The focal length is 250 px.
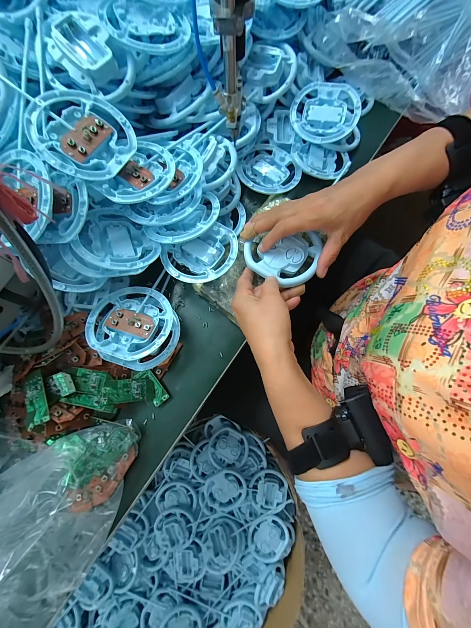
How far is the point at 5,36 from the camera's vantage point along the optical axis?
0.959 feet

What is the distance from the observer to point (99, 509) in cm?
30.7

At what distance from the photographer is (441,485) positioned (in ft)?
0.529

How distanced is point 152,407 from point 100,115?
14.38 inches

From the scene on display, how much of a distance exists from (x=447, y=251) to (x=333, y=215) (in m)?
0.125

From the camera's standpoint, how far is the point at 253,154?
42.3 cm

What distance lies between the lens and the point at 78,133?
27.8 centimetres

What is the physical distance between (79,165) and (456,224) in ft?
1.208

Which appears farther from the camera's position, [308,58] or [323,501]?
[308,58]

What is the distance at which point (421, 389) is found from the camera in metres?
0.165

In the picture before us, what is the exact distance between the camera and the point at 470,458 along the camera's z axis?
0.133 metres

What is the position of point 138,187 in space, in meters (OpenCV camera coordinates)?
(-0.116, -0.150, 0.298)

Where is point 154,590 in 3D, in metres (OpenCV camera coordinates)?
(-0.213, 0.723, 0.654)

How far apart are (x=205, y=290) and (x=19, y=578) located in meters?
0.400

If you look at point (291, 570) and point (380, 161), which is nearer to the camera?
point (380, 161)

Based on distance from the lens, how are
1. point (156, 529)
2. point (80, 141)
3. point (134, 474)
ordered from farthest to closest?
point (156, 529), point (134, 474), point (80, 141)

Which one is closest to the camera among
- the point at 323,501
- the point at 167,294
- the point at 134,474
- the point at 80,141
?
the point at 323,501

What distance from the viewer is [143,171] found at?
0.993 feet

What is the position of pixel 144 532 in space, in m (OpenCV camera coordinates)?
(-0.231, 0.555, 0.635)

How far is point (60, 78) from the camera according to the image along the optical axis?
11.84 inches

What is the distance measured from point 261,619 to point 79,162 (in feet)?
3.361

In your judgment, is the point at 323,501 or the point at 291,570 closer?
the point at 323,501

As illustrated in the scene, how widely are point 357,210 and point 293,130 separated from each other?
0.732 ft
